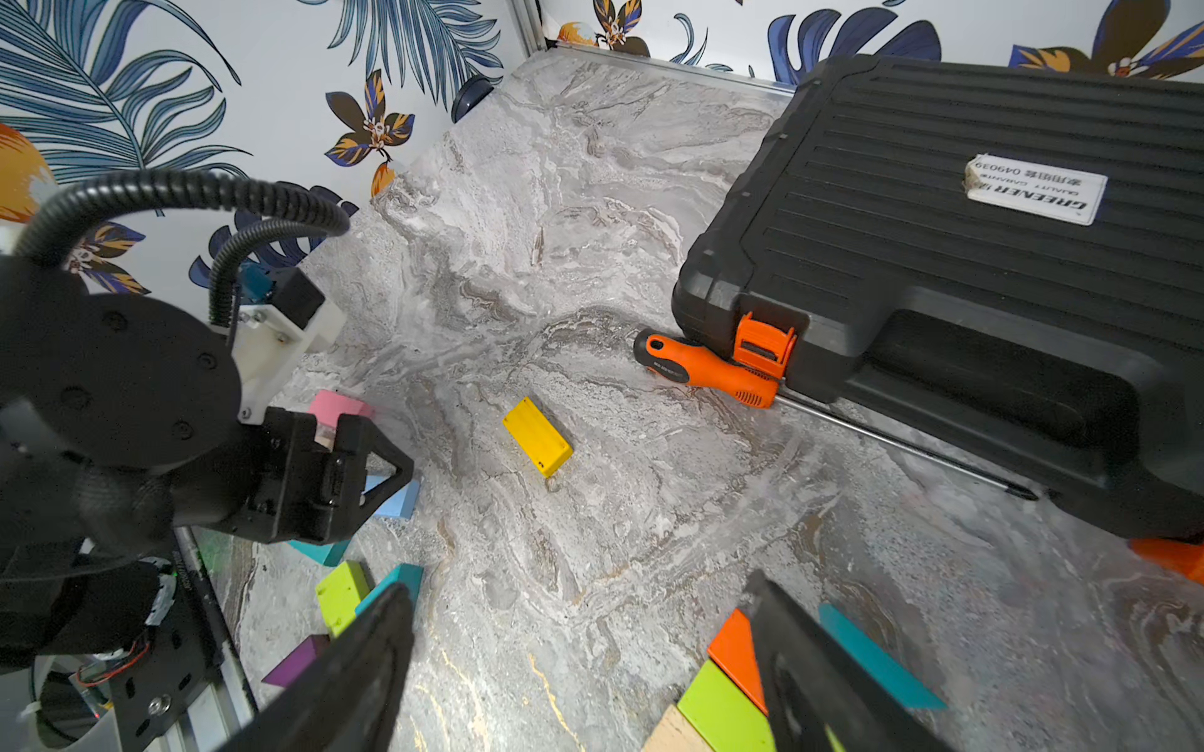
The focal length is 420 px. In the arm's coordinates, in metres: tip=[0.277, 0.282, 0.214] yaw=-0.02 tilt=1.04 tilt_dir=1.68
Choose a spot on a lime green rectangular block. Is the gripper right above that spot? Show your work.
Lime green rectangular block: pixel (717, 709)
Where the gripper would land: (655, 638)
Gap right in the image: about 0.032 m
Gap up in the image: about -0.031 m
Image right, in the arm's axes = (cos(yaw), sin(yaw)) = (cos(-0.02), sin(-0.02)) = (1.000, -0.020)
Image up, in the arm's axes = (-sin(yaw), cos(yaw)) = (0.020, 1.000)
Move = gap right * image right + gap up * image up = 0.032 * (1.000, -0.020) + (-0.031) * (0.020, 1.000) = (0.031, -0.032) m
New position = tip + move = (0.277, 0.282) + (0.031, -0.032) = (0.308, 0.250) m
Distance to move = sqrt(0.031^2 + (-0.032)^2) = 0.045 m
Lined up (within 0.02 m)? 0.045 >= 0.02, so no
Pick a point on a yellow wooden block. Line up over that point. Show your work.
Yellow wooden block: pixel (528, 427)
Where the gripper would land: (655, 638)
Gap right in the image: about -0.089 m
Gap up in the image: about 0.136 m
Image right, in the arm's axes = (cos(yaw), sin(yaw)) = (cos(-0.02), sin(-0.02)) = (1.000, -0.020)
Image up, in the arm's axes = (-sin(yaw), cos(yaw)) = (0.020, 1.000)
Move = gap right * image right + gap up * image up = -0.089 * (1.000, -0.020) + 0.136 * (0.020, 1.000) = (-0.086, 0.138) m
New position = tip + move = (0.277, 0.282) + (-0.086, 0.138) = (0.191, 0.420) m
Distance to move = sqrt((-0.086)^2 + 0.138^2) = 0.163 m
Lined up before the move (within 0.02 m)? 0.163 >= 0.02, so no
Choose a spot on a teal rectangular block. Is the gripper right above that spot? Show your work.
Teal rectangular block: pixel (407, 570)
Where the gripper would land: (655, 638)
Gap right in the image: about -0.171 m
Gap up in the image: about 0.039 m
Image right, in the arm's axes = (cos(yaw), sin(yaw)) = (cos(-0.02), sin(-0.02)) = (1.000, -0.020)
Image up, in the arm's axes = (-sin(yaw), cos(yaw)) = (0.020, 1.000)
Move = gap right * image right + gap up * image up = -0.171 * (1.000, -0.020) + 0.039 * (0.020, 1.000) = (-0.170, 0.042) m
New position = tip + move = (0.277, 0.282) + (-0.170, 0.042) = (0.107, 0.324) m
Distance to move = sqrt((-0.170)^2 + 0.042^2) = 0.175 m
Lined up (within 0.02 m)? 0.175 >= 0.02, so no
